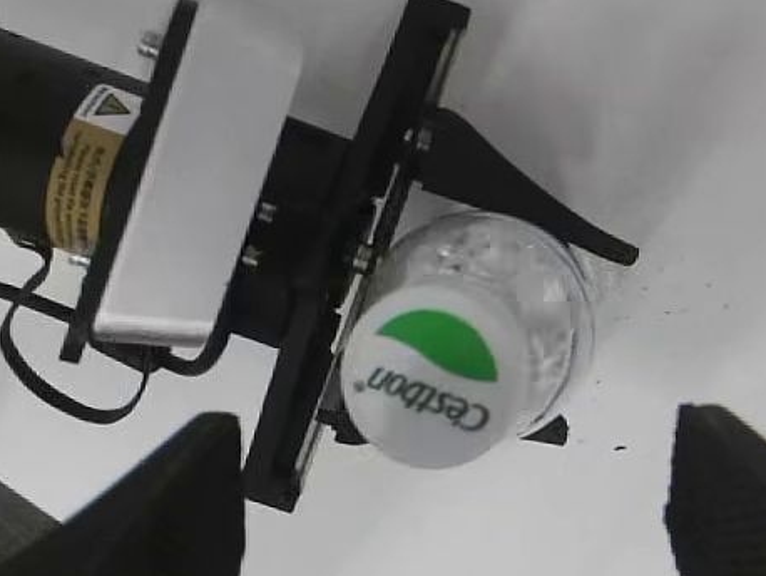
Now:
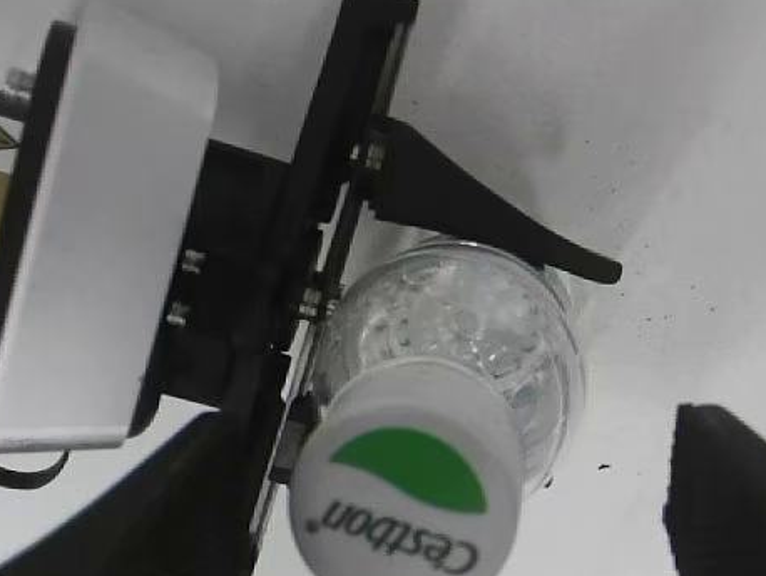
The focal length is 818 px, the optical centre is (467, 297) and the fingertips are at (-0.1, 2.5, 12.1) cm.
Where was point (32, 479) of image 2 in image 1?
[108, 414]
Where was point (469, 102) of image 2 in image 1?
[511, 108]
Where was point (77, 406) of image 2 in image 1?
[177, 298]
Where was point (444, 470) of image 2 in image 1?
[467, 345]
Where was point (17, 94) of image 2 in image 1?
[148, 51]
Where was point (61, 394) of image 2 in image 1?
[164, 288]
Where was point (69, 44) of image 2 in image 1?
[192, 11]
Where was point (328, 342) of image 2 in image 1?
[378, 284]
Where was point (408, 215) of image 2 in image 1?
[450, 190]
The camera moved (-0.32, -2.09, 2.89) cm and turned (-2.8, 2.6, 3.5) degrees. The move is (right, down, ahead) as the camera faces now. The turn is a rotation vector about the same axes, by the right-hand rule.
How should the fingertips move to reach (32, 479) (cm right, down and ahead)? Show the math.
Match in image 1: (108, 414)
Lens distortion: small
Without the rotation = (108, 414) rotated by (2.8, -2.6, -3.5) degrees = (72, 399)
Disparity in y = 399 - 479 = -80 px
Pixels from centre = 399 - 297 = 102 px
Depth = (focal length * move down - pixels from centre * move ahead) / disparity = (818 * (-2.09) - 102 * 2.89) / (-80) = (-1709.62 - 294.78) / (-80) = -2004.4 / (-80) = 25.1 cm
Right of the camera: about -13.2 cm
Down from the camera: about 5.5 cm
From the fingertips = (right, down, depth) - fingertips = (-13.2, 5.5, 25.1) - (-0.1, 2.5, 12.1) = (-13.1, 3.0, 13.0) cm
Would the fingertips close on that exact spot? no
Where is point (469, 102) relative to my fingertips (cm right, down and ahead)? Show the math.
Match in image 1: (511, 108)
Lens distortion: small
Without the rotation = (511, 108) rotated by (2.8, -2.6, -3.5) degrees = (461, 64)
Disparity in y = 64 - 102 = -38 px
Pixels from centre = 64 - 297 = -233 px
Depth = (focal length * move down - pixels from centre * move ahead) / disparity = (818 * (-2.09) - (-233) * 2.89) / (-38) = (-1709.62 - (-673.37)) / (-38) = -1036.25 / (-38) = 27.3 cm
Right of the camera = (x - centre x) * depth / focal length = (469 - 467) * 27.3 / 818 = 0.1 cm
Down from the camera = (y - centre y) * depth / focal length = (102 - 297) * 27.3 / 818 = -6.5 cm
From the fingertips = (right, down, depth) - fingertips = (0.1, -6.5, 27.3) - (-0.1, 2.5, 12.1) = (0.2, -9.0, 15.2) cm
Would the fingertips close on that exact spot? no
